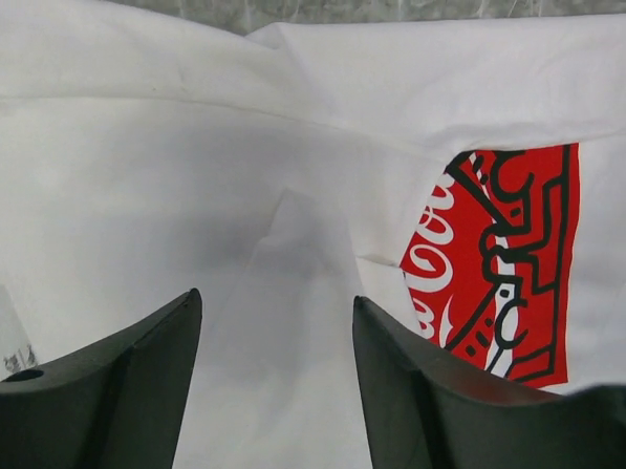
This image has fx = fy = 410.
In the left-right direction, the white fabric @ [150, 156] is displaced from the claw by 0.064 m to the left.
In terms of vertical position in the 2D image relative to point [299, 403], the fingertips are further up.
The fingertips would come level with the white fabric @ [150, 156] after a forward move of 0.082 m.
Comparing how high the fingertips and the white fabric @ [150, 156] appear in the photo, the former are lower.
